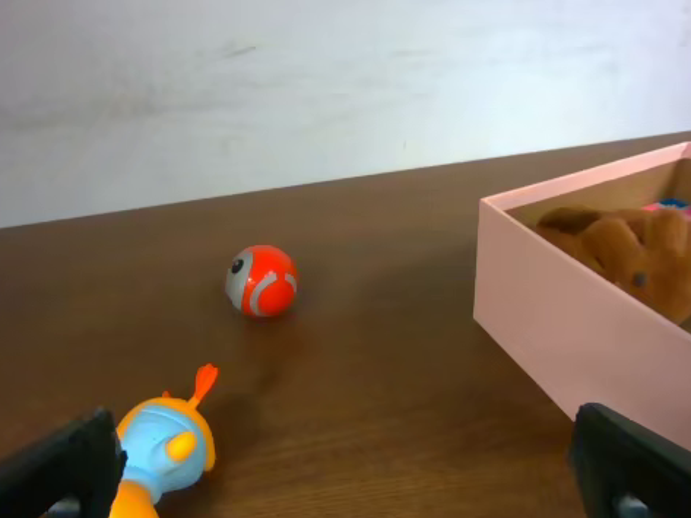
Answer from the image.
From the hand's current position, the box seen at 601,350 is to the right.
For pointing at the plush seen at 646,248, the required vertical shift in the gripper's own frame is down.
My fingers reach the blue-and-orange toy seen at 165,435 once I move 9.7 cm to the left, 11.5 cm down and 10.9 cm forward.
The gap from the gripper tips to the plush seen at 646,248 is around 29.4 cm.
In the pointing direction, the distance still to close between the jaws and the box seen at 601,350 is 12.7 cm.
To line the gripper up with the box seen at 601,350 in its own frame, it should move 12.7 cm to the right and 7.4 cm down.
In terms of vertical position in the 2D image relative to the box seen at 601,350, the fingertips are further down.
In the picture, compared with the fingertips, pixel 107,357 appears higher.
